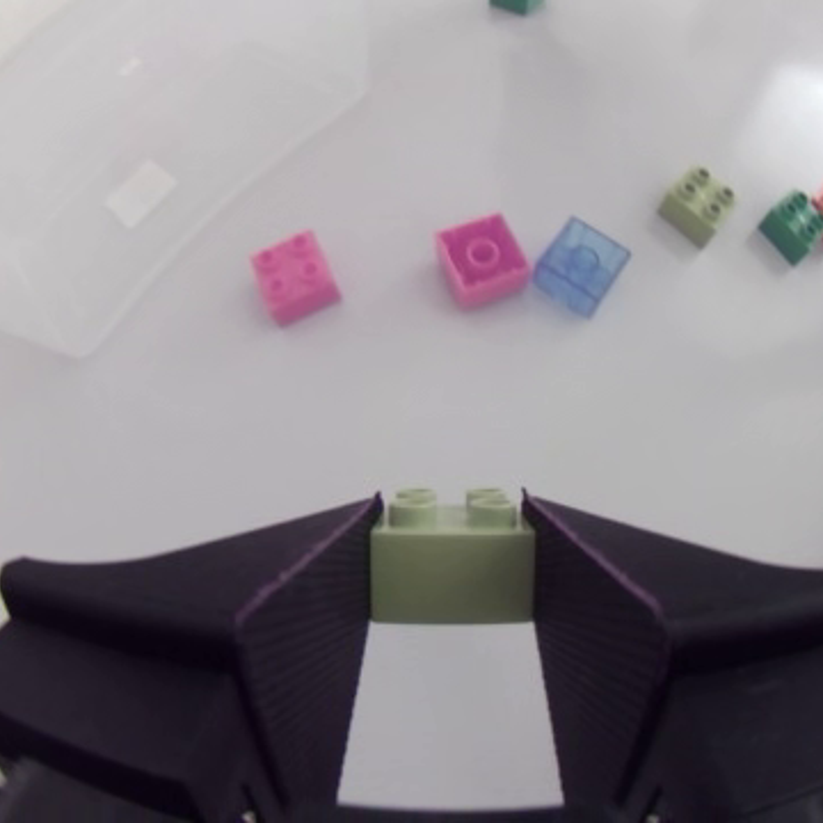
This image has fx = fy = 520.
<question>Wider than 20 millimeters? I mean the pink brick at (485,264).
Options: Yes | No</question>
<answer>Yes</answer>
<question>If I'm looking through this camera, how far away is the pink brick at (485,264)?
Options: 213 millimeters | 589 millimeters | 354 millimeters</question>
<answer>213 millimeters</answer>
